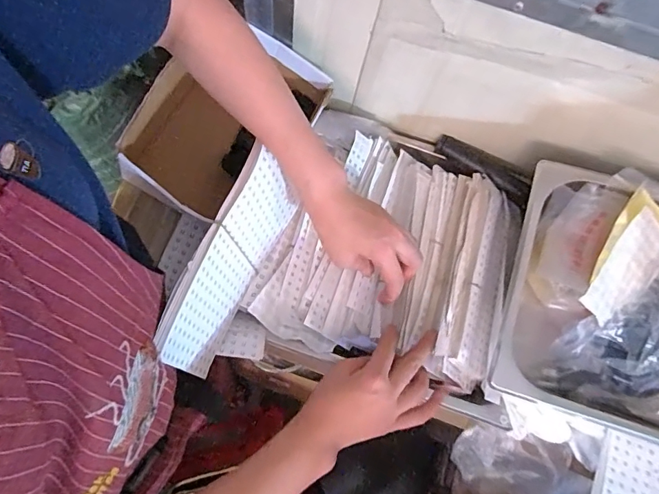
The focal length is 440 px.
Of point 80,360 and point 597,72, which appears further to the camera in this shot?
point 597,72

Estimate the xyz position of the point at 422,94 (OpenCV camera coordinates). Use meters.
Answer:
(0.113, -0.189, 0.552)

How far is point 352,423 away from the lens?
43.3 centimetres

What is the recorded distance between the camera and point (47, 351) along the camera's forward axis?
22.8 centimetres

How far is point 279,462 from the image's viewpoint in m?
0.398

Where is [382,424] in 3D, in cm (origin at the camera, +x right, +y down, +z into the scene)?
(5.2, 17.8, 44.6)

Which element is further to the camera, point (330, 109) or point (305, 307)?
point (330, 109)

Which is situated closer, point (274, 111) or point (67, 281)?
point (67, 281)

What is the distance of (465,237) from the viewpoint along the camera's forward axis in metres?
0.541

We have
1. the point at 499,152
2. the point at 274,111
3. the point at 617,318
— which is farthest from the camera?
the point at 499,152

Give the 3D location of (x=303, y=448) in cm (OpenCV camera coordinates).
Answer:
(-2.5, 18.7, 40.7)

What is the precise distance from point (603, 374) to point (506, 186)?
0.804 feet

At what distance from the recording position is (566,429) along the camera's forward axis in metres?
0.543

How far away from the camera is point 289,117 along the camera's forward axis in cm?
42.1

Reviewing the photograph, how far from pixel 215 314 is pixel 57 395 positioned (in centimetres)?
20.8

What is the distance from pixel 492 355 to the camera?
0.484 m

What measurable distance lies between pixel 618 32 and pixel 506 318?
284 mm

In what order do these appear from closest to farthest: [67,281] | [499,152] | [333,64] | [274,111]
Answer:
[67,281]
[274,111]
[333,64]
[499,152]

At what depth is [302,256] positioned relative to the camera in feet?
1.759

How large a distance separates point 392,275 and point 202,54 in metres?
0.289

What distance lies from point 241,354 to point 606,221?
0.426m

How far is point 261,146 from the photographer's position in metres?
0.437

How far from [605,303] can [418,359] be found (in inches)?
7.49
